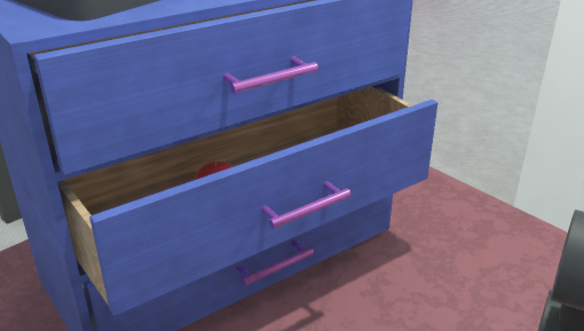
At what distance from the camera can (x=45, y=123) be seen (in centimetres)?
66.7

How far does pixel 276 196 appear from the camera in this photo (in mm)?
743

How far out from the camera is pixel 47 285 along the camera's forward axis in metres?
0.904

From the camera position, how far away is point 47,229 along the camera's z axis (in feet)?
2.462

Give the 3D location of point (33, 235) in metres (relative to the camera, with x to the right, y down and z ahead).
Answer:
(-0.327, 0.090, 0.855)

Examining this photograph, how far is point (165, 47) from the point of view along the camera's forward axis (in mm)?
661

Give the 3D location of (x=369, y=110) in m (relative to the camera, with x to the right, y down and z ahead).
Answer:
(0.117, -0.082, 0.955)

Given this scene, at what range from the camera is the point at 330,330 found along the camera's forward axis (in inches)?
33.86

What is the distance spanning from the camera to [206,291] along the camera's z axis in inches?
33.44

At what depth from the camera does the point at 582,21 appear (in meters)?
1.525

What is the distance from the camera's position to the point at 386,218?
39.79 inches
